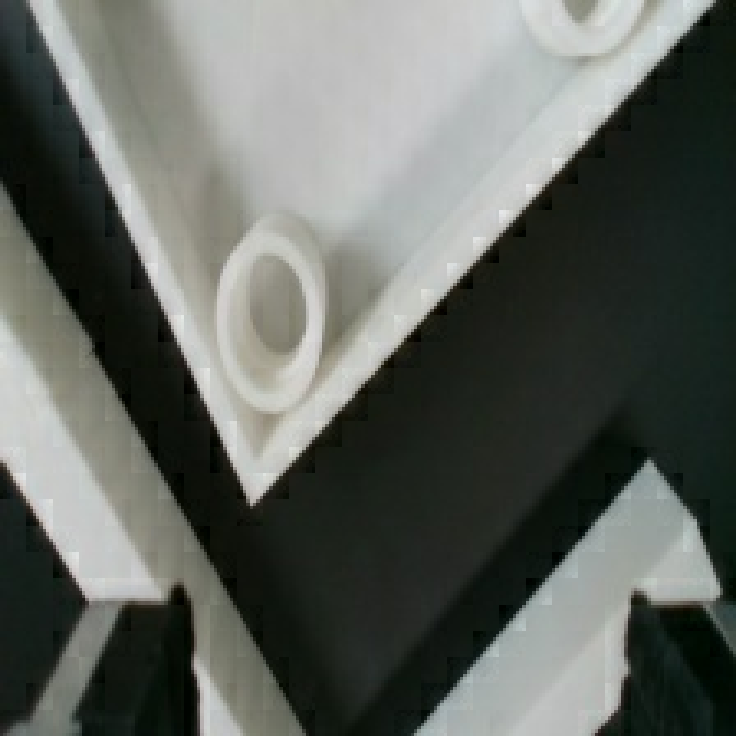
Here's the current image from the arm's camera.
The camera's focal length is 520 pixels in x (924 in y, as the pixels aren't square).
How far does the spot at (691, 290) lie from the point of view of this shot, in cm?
19.2 centimeters
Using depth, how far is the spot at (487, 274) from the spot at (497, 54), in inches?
1.7 inches
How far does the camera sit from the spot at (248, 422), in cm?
16.8 centimeters
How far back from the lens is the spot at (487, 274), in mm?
188 millimeters
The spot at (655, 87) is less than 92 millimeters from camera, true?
no
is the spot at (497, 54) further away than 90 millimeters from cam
yes
